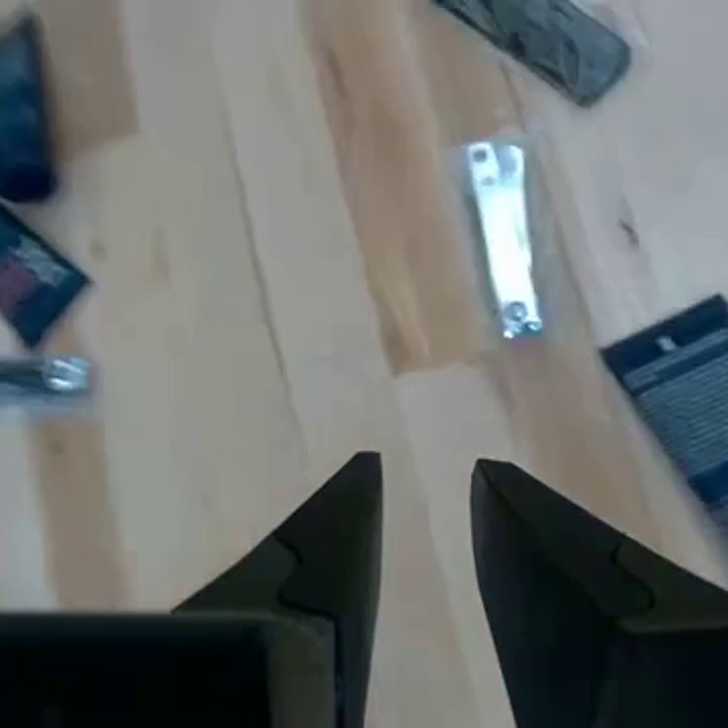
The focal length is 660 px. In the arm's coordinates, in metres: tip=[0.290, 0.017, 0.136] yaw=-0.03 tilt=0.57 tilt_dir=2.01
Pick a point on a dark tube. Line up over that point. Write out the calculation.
Dark tube: pixel (724, 458)
Going straight down, the gripper lands at: (501, 469)
Offset right in the image ≈ 0.074 m
Offset up in the image ≈ 0.004 m
Image right, in the arm's axes = (cos(yaw), sin(yaw)) = (cos(-0.03), sin(-0.03)) = (1.000, -0.030)
Image up, in the arm's axes = (-sin(yaw), cos(yaw)) = (0.030, 1.000)
Move = offset right * image right + offset up * image up = 0.074 * (1.000, -0.030) + 0.004 * (0.030, 1.000) = (0.074, 0.002) m
Target = tip + move = (0.290, 0.017) + (0.074, 0.002) = (0.364, 0.019) m
Distance to move = sqrt(0.074^2 + 0.002^2) = 0.074 m
Lined up to begin with (within 0.02 m)? 0.074 >= 0.02, so no
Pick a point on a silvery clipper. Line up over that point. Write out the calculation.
Silvery clipper: pixel (502, 235)
Going straight down, the gripper lands at: (501, 469)
Offset right in the image ≈ 0.004 m
Offset up in the image ≈ 0.089 m
Image right, in the arm's axes = (cos(yaw), sin(yaw)) = (cos(-0.03), sin(-0.03)) = (1.000, -0.030)
Image up, in the arm's axes = (-sin(yaw), cos(yaw)) = (0.030, 1.000)
Move = offset right * image right + offset up * image up = 0.004 * (1.000, -0.030) + 0.089 * (0.030, 1.000) = (0.007, 0.089) m
Target = tip + move = (0.290, 0.017) + (0.007, 0.089) = (0.297, 0.106) m
Distance to move = sqrt(0.007^2 + 0.089^2) = 0.089 m
Lined up to begin with (within 0.02 m)? 0.089 >= 0.02, so no
